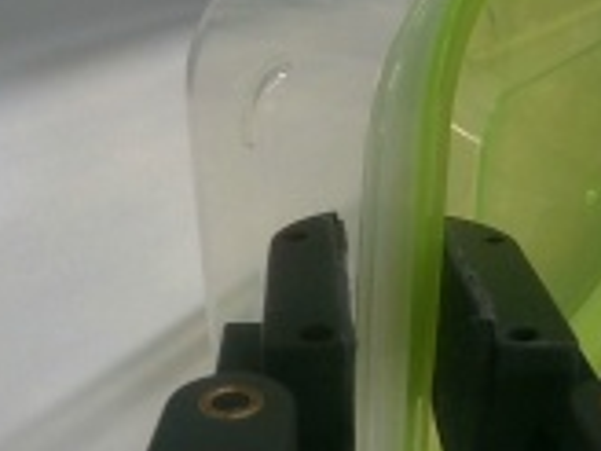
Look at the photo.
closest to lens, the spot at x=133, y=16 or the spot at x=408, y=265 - The spot at x=408, y=265
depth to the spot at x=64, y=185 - 20.0 cm
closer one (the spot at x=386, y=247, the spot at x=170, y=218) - The spot at x=386, y=247
